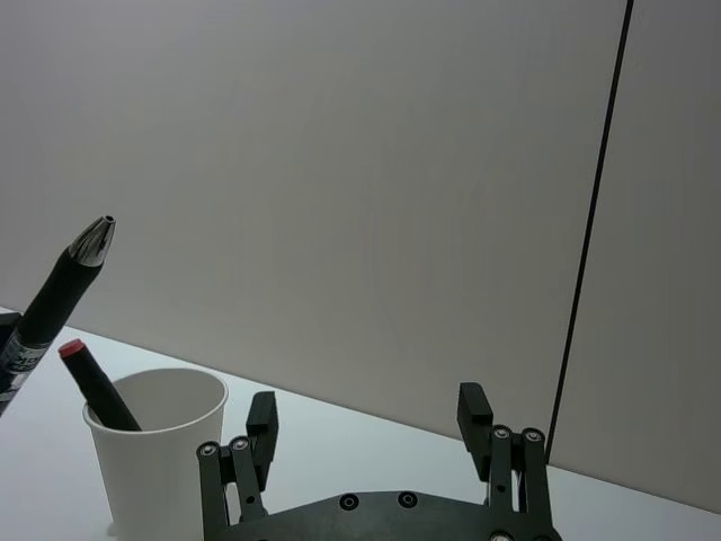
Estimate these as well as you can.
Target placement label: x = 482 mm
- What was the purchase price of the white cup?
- The price of the cup cannot be determined from the photo.
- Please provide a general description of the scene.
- A white cup containing a dark stick-like object with a red end stands on a white surface, and a black pen with a silver tip appears at the left edge. A plain grey backdrop with a dark line on its right side rises behind them. The two black jaws of a gripper are visible in the lower part of the view.
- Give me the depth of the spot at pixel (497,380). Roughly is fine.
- 44 cm
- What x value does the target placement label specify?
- The target placement label specifies an x value of 482 mm.
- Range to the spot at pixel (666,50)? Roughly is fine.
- 33 cm
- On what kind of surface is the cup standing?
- The cup is standing on a plain, white surface.
